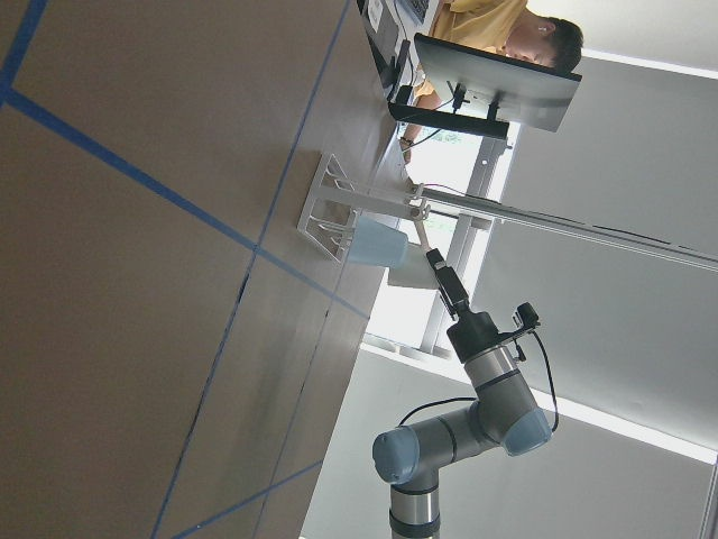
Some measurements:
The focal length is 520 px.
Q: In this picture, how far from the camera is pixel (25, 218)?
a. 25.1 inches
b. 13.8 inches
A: b
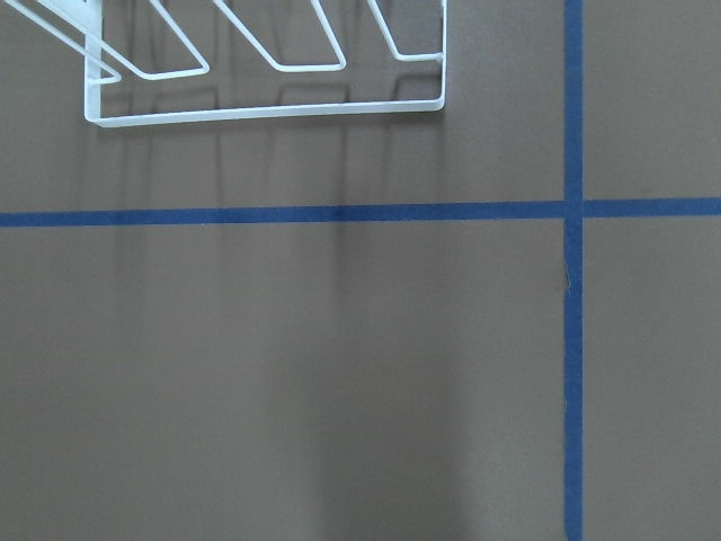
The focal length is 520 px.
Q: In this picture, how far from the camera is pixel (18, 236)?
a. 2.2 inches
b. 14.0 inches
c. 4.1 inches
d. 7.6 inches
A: b
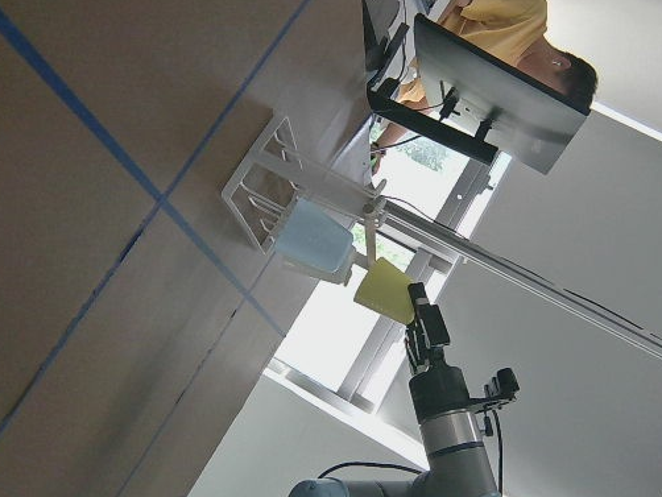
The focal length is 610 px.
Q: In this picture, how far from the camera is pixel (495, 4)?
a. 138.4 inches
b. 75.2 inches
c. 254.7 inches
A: b
